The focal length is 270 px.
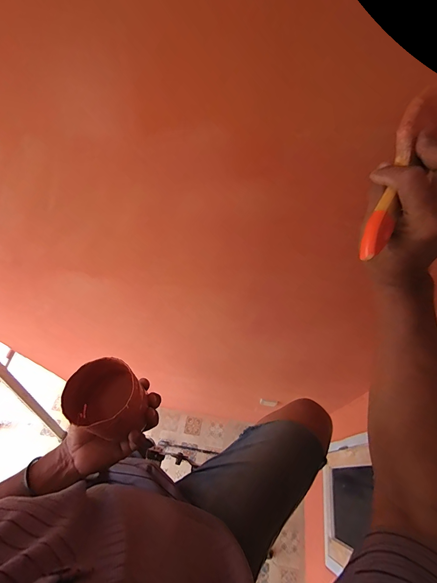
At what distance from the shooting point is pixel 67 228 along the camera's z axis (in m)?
0.52

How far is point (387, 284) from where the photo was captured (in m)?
0.29

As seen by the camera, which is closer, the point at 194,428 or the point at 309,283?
the point at 309,283

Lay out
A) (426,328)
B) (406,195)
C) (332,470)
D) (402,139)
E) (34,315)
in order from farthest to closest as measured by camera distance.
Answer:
(332,470)
(34,315)
(426,328)
(402,139)
(406,195)

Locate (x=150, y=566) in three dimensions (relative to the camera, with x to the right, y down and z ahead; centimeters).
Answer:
(-5.9, 23.8, 23.6)

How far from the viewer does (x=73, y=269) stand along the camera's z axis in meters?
0.65

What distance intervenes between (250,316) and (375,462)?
0.45 m

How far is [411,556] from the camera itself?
209mm

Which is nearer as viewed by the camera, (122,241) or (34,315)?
(122,241)

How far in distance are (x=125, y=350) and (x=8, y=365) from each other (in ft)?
5.87

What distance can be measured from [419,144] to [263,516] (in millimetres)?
616

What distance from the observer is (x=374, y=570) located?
218 millimetres

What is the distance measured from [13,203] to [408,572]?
702mm

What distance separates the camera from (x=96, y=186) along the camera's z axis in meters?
0.44

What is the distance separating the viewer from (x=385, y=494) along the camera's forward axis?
0.901 feet

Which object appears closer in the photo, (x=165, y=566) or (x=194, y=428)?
(x=165, y=566)

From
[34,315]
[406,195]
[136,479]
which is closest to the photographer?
[406,195]

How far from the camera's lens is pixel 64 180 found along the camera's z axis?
42.6cm

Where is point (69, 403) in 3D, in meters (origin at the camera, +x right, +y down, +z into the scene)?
(-0.184, 0.139, 0.335)

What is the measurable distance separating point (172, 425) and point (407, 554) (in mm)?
1889

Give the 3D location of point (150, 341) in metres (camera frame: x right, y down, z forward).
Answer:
(-0.261, 0.192, 1.039)

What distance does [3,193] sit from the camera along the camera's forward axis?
0.48m

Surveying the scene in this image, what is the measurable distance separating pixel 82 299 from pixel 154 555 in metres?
0.65
